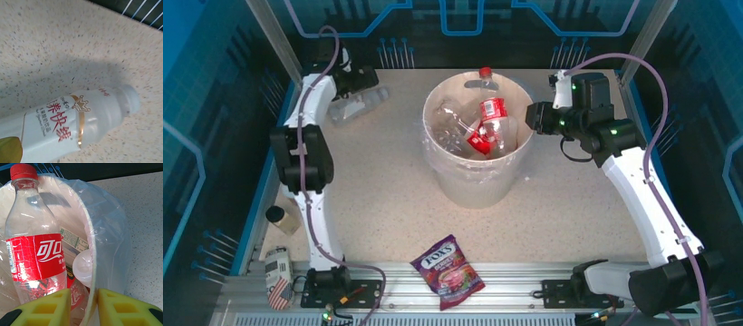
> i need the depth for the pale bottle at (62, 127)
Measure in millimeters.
160
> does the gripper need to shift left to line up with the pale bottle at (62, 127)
yep
